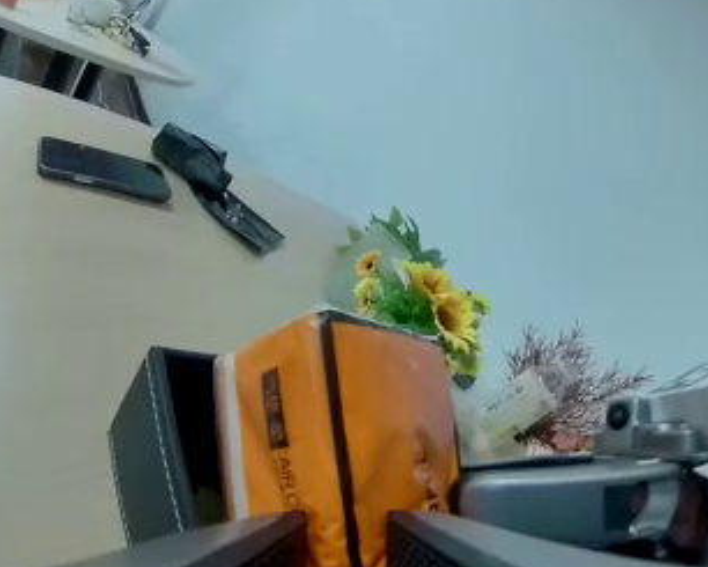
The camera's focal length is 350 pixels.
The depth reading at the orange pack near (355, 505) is 10 centimetres.
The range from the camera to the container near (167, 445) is 12 centimetres.
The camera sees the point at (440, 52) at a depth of 112 centimetres.
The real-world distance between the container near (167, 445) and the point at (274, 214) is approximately 58 centimetres.
